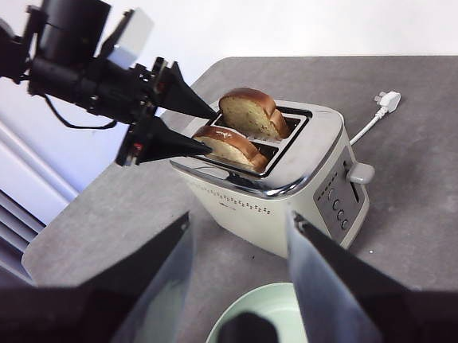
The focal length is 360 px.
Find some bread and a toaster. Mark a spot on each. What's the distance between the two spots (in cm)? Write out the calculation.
Bread: pixel (229, 146), depth ≈ 43.0 cm
Toaster: pixel (312, 177), depth ≈ 39.5 cm
Offset in the image plane ≈ 9.9 cm
Depth offset = 43.0 - 39.5 = 3.5 cm
Distance = sqrt(offset in the image plane^2 + depth offset^2) = sqrt(9.9^2 + 3.5^2) = 10.5 cm
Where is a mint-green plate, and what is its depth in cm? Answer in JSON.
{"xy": [273, 302], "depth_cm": 47.2}
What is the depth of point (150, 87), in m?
0.386
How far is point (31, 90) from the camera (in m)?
0.365
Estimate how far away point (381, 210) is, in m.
0.525
